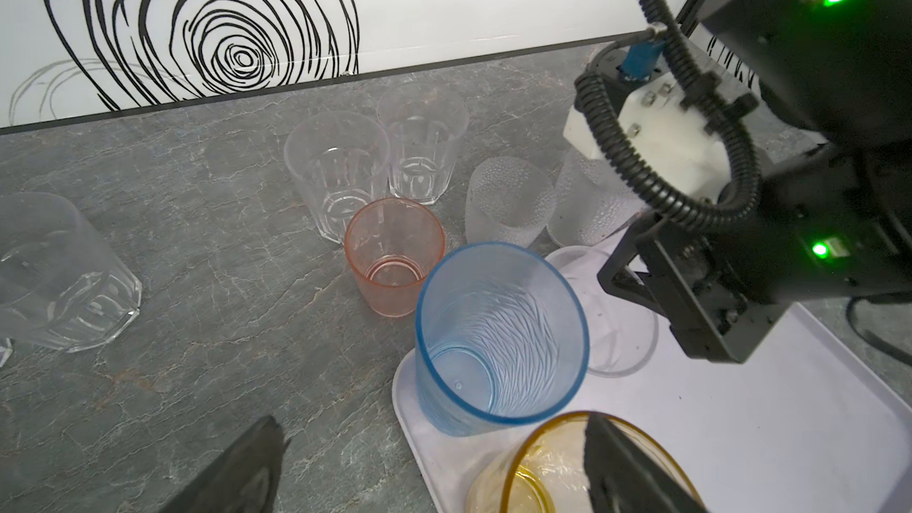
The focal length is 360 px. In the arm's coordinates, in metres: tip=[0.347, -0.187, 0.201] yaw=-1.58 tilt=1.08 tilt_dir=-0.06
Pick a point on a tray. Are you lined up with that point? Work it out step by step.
Tray: pixel (807, 455)
Going straight down, the gripper lands at: (402, 474)
Offset right in the image ≈ 0.322 m
Offset up in the image ≈ 0.011 m
Image right, in the arm's axes = (cos(yaw), sin(yaw)) = (cos(-1.58), sin(-1.58)) = (-0.009, -1.000)
Image up, in the arm's axes = (-sin(yaw), cos(yaw)) = (1.000, -0.009)
Move = offset right · image right + offset up · image up = 0.322 · (-0.009, -1.000) + 0.011 · (1.000, -0.009) = (0.008, -0.322) m
Goal = tip + move = (0.347, -0.187) + (0.008, -0.322) = (0.355, -0.509) m
Length of the move = √(0.008² + (-0.322)²) = 0.322 m
Lined up (within 0.02 m)? 0.322 ≥ 0.02, so no
